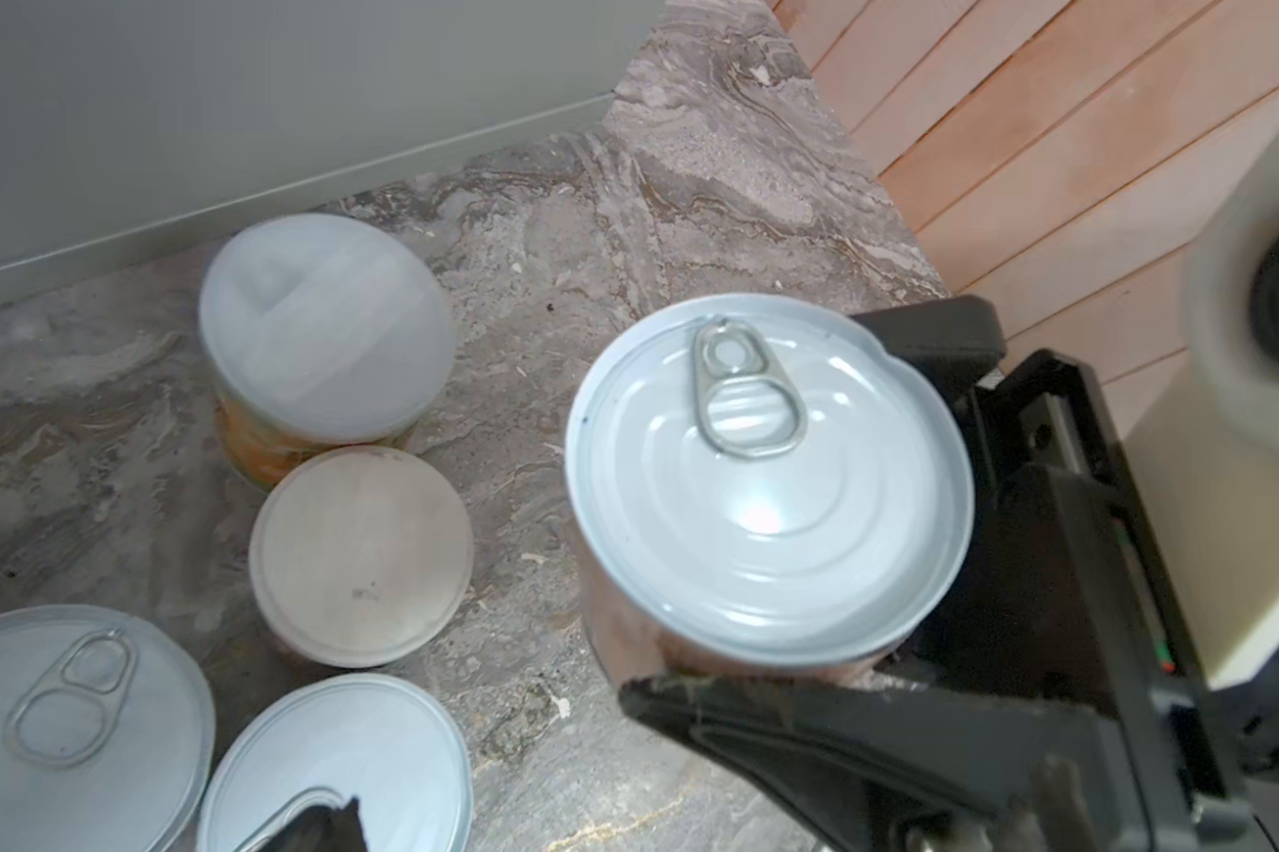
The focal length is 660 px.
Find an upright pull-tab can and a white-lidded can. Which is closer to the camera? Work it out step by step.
Upright pull-tab can: at (766, 503), depth ≈ 12.2 cm
White-lidded can: at (325, 329), depth ≈ 21.2 cm
Compare the depths: 12.2 < 21.2
Answer: upright pull-tab can
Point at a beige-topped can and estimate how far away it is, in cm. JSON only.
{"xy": [362, 554], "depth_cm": 20.9}
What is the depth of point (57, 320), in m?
0.249
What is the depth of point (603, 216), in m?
0.407
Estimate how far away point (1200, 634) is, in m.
0.123
